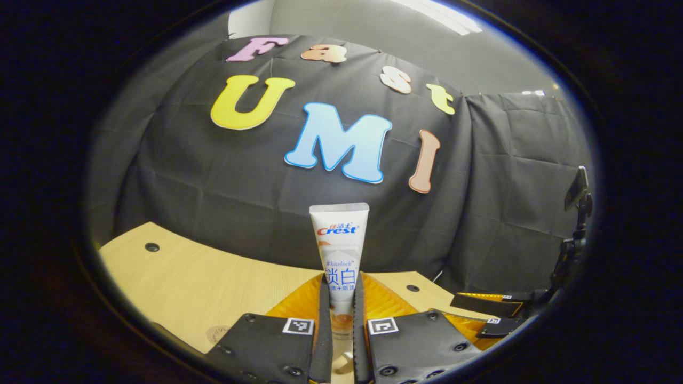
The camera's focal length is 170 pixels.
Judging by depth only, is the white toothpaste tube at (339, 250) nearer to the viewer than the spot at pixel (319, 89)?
Yes.
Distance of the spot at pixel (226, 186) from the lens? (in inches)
22.6 inches.
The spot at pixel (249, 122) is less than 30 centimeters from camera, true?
No.
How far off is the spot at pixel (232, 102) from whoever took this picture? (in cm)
55.9 centimeters.
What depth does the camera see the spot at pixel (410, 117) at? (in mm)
795 millimeters.
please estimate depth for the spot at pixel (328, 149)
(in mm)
696 millimeters.
